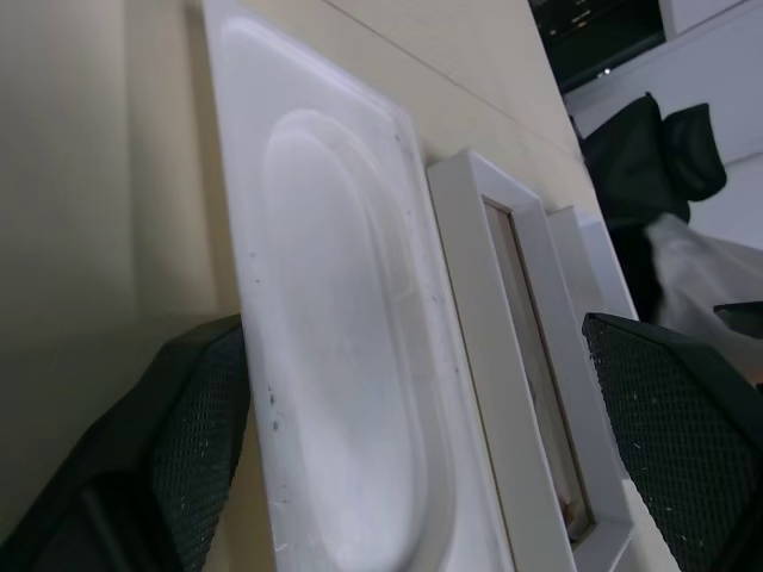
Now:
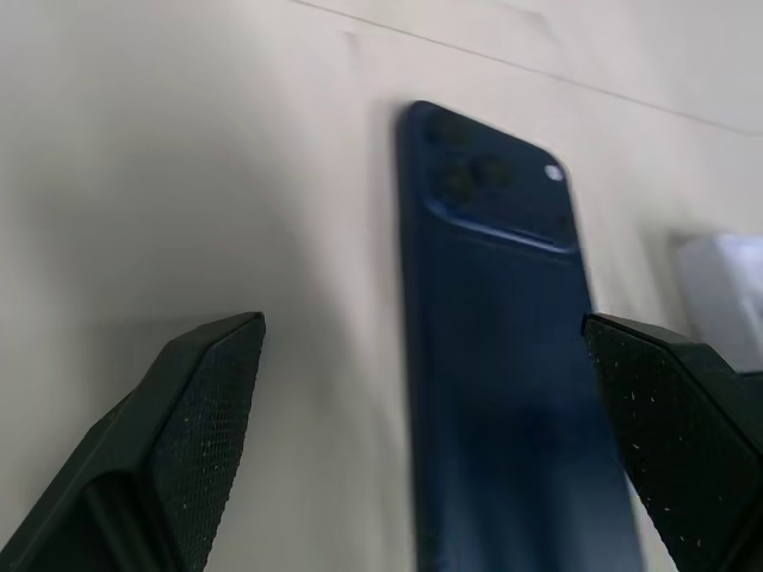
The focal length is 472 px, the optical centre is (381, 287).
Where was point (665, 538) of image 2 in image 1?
on the gripper
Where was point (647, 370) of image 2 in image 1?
on the gripper
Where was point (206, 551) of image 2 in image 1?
on the gripper
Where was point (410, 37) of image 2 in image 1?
out of view
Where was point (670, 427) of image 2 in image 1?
on the gripper
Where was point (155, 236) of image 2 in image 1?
out of view
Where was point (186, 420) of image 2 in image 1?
on the gripper
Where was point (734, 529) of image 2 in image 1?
on the gripper
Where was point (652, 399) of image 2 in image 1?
on the gripper
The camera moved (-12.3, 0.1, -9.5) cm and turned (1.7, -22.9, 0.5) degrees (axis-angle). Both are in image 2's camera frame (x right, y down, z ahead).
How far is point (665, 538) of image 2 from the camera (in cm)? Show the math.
Match in image 1: it moves with the camera, so can't triangulate
Estimated depth ≈ 7.2 cm
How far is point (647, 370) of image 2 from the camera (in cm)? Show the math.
Match in image 1: it moves with the camera, so can't triangulate
Estimated depth ≈ 7.7 cm
